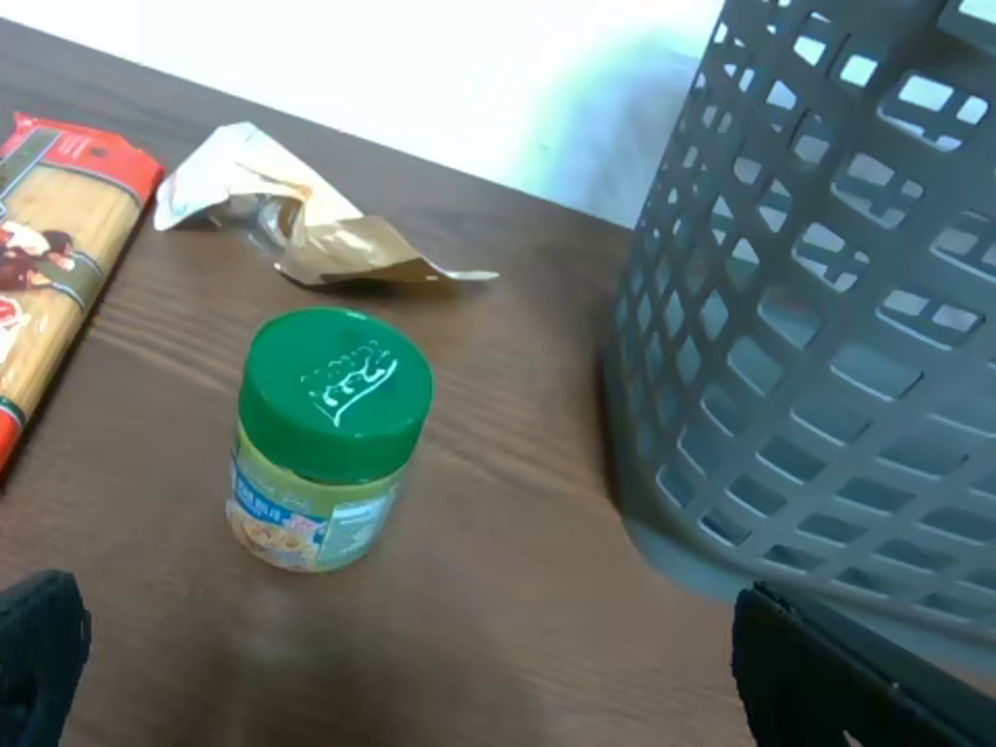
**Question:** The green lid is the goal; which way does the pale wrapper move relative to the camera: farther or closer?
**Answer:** closer

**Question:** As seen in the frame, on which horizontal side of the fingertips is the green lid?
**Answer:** left

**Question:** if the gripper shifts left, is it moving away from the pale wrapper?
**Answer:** no

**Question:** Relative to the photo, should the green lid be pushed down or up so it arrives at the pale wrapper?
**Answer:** up

